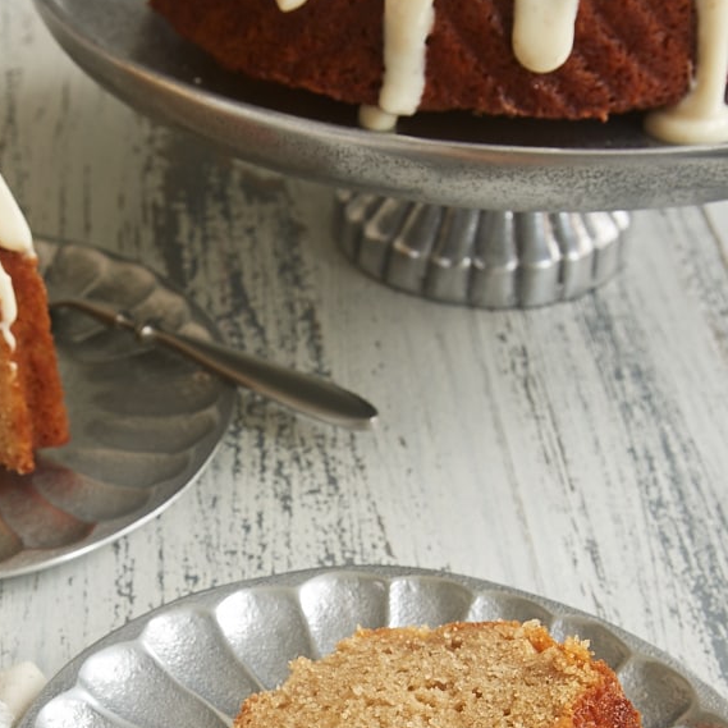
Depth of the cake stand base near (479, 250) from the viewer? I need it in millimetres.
826 millimetres.

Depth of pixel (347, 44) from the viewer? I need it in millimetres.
695 millimetres.

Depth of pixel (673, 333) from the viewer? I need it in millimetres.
832 millimetres.

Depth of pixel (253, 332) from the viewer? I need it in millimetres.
826 millimetres.

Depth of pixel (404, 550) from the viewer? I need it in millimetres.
721 millimetres.

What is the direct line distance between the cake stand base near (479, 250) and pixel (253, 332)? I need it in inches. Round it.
3 inches.

